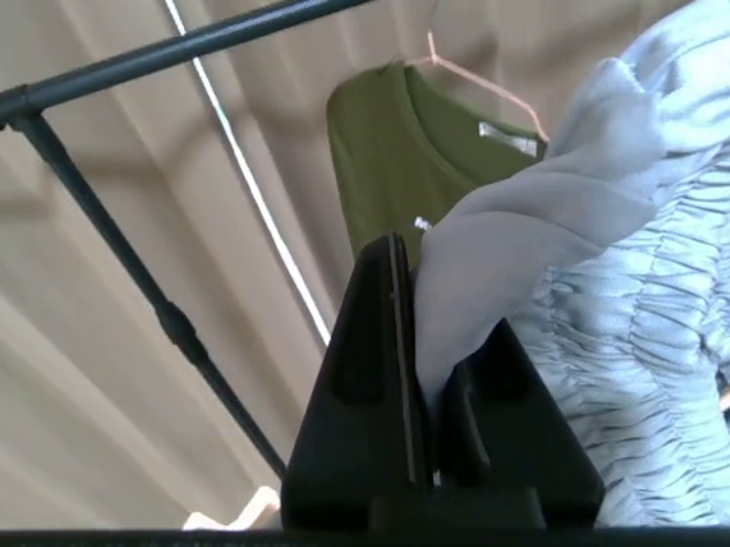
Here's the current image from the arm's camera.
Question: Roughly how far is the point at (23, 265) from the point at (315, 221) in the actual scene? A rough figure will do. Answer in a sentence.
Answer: That's roughly 0.40 meters.

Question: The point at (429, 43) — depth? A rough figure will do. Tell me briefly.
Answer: Roughly 0.58 meters from the viewpoint.

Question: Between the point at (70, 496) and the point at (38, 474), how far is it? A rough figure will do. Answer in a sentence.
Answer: I'd say 0.11 meters.

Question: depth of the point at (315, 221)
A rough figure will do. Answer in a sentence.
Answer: Its depth is about 0.78 meters.

